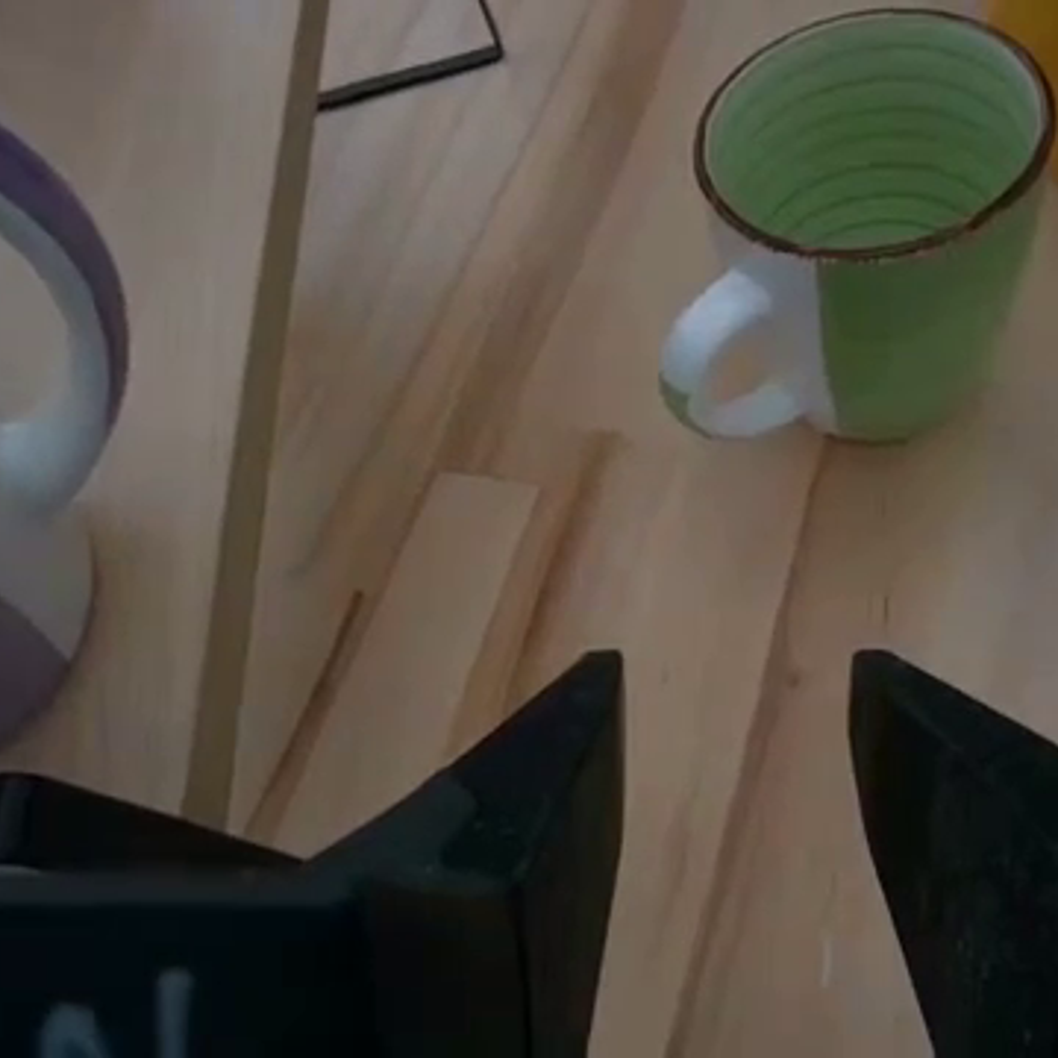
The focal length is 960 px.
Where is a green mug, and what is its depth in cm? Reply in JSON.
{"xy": [877, 130], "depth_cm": 26.6}
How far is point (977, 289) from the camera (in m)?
0.231
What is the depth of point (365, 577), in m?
0.328
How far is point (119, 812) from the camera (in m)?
0.125
